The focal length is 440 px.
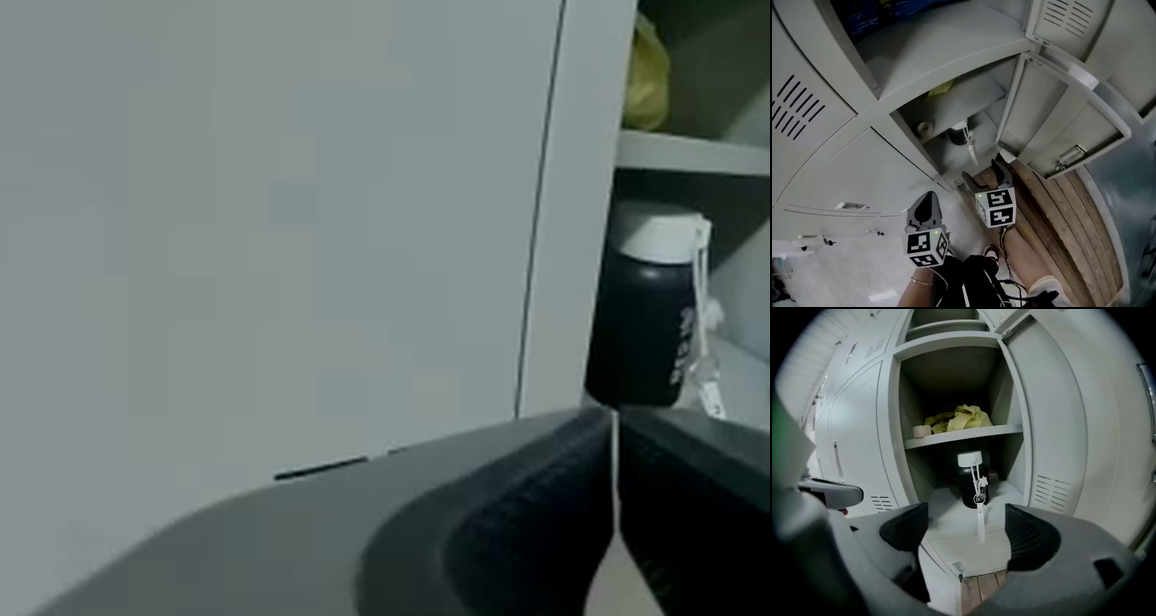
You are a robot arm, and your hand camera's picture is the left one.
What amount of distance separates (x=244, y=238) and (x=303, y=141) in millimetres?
28

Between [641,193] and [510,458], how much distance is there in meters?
0.48

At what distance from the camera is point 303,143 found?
11.2 cm

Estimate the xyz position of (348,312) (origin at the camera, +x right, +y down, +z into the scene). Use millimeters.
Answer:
(-10, 1, 135)

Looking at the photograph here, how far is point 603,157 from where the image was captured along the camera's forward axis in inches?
5.13

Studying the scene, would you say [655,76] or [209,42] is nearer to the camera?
[209,42]

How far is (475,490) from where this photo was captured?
0.255 ft

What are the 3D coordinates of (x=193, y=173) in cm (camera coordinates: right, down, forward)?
(-4.7, -2.9, 11.1)

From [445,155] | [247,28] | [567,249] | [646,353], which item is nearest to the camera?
[247,28]

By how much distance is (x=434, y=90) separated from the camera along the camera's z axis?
11.1 cm

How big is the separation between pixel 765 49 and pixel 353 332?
1.397ft

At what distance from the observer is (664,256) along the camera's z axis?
0.831ft

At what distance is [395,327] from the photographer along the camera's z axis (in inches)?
5.53

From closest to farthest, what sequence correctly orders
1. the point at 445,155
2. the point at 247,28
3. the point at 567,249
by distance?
1. the point at 247,28
2. the point at 445,155
3. the point at 567,249

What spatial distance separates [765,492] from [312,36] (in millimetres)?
132

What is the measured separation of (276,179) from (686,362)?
289 millimetres

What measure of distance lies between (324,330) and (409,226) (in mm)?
37

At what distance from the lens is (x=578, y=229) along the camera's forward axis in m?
0.14

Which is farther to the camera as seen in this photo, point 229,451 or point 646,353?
point 646,353

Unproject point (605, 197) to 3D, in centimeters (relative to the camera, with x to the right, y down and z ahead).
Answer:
(7.3, -3.6, 13.7)

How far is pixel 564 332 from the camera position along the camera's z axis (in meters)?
0.16

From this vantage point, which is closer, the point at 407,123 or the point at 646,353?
the point at 407,123

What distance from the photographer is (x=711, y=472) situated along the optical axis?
0.07 metres
